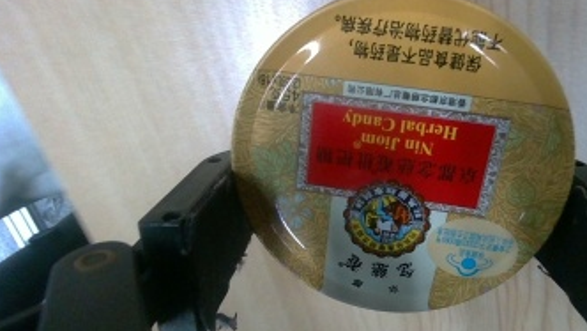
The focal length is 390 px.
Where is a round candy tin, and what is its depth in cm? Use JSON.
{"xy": [404, 133], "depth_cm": 7.6}
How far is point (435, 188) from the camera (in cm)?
7.9
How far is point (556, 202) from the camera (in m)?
0.079
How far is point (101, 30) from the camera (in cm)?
13.6
